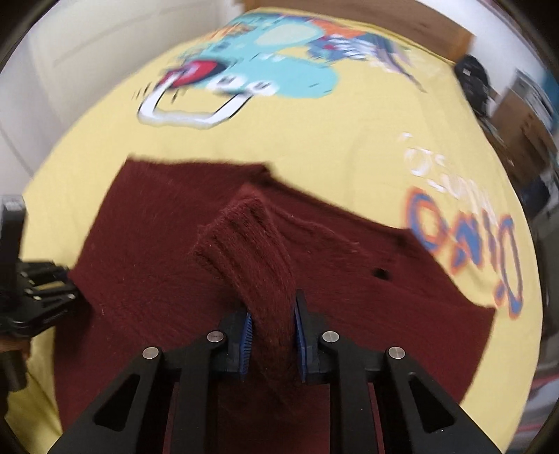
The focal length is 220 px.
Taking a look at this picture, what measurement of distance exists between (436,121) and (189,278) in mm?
632

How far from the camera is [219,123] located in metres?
0.286

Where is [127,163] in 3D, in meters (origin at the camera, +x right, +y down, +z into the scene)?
(-0.197, -0.100, 0.226)

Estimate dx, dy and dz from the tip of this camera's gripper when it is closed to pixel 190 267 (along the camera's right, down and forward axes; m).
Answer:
(-0.072, -0.012, 0.042)

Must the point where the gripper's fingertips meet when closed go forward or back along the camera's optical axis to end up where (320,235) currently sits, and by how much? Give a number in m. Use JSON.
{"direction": "forward", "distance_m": 0.064}

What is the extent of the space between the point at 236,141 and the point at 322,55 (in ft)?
1.883

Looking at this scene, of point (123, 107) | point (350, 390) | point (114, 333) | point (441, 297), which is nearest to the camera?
point (350, 390)

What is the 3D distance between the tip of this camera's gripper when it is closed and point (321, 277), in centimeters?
6.2

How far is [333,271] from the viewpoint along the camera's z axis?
18.1 centimetres

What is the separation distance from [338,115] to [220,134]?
0.199m

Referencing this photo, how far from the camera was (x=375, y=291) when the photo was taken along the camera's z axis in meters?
0.174

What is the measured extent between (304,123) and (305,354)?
0.313 meters

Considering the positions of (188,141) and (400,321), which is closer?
(400,321)

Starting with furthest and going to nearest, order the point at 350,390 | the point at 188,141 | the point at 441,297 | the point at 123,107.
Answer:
the point at 123,107
the point at 188,141
the point at 441,297
the point at 350,390

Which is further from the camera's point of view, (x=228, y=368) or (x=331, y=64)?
(x=331, y=64)

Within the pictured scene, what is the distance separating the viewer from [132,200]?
8.00 inches

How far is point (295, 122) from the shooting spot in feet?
0.962

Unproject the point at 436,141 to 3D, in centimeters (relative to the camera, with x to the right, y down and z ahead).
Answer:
(33.9, -20.4, 32.7)

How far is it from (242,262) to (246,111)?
28.2cm

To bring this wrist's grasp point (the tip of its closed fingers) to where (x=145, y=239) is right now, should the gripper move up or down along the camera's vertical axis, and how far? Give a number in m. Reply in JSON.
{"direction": "up", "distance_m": 0.035}

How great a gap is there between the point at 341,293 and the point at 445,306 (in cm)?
12.8

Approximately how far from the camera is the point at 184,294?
0.160 m

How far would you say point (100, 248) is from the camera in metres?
0.180

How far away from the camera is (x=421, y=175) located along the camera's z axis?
0.872ft

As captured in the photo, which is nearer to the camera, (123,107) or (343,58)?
(123,107)

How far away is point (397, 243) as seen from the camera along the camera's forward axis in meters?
0.198

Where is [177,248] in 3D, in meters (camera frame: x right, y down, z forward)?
(-0.088, 0.009, 0.180)
